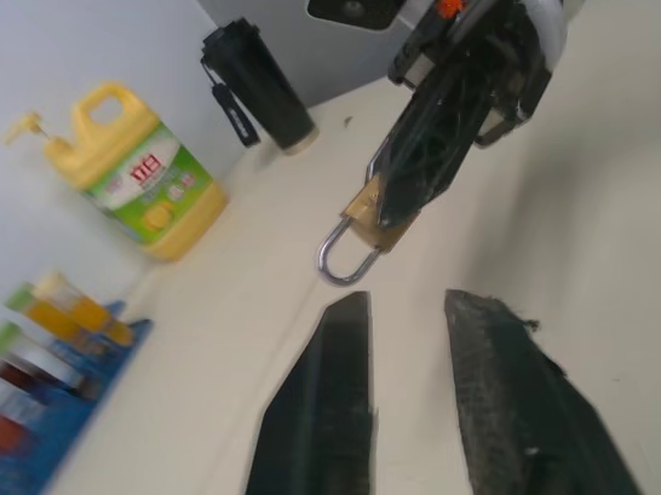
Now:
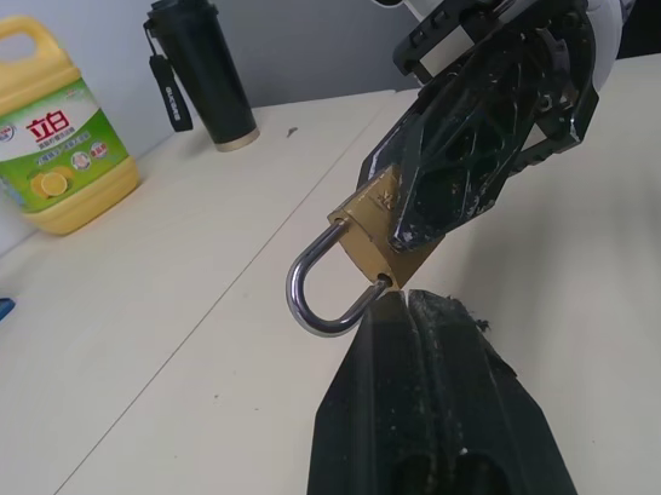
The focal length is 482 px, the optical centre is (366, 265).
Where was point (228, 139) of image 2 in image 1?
[292, 143]
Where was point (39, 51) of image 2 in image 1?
[125, 108]
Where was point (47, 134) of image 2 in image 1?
[146, 177]
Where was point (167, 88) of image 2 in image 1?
[231, 111]
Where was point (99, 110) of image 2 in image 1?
[181, 146]
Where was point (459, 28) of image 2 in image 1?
moved
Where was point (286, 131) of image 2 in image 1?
[342, 122]
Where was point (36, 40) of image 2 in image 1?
[121, 100]
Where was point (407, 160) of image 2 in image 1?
moved
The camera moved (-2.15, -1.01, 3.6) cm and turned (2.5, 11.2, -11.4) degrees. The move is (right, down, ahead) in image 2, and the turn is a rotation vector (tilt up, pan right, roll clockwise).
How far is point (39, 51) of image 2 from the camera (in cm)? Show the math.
Match in image 1: (125, 108)
Lens distortion: small
With the camera's turn undone = (125, 108) rotated by (-2.5, -11.2, 11.4) degrees = (39, 55)
Disparity in y = 55 - 51 = 4 px, too small to triangulate
Depth ≈ 59.9 cm
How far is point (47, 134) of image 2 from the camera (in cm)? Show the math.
Match in image 1: (146, 177)
Lens distortion: small
With the camera's turn undone = (146, 177) rotated by (-2.5, -11.2, 11.4) degrees = (46, 134)
Disparity in x = 46 - 47 = -1 px, too small to triangulate
Depth ≈ 60.0 cm
